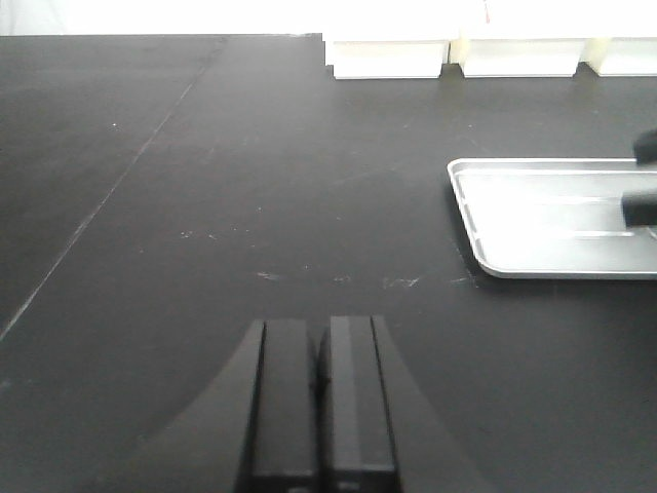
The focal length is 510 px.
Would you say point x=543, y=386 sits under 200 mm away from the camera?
nope

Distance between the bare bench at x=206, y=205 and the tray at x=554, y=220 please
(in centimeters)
roughly 26.3 cm

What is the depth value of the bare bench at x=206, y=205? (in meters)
That's 0.406 m.

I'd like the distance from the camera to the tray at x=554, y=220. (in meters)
Around 0.370 m.

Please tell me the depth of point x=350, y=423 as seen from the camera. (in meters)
It's roughly 0.080 m from the lens.

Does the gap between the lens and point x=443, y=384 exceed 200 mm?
yep

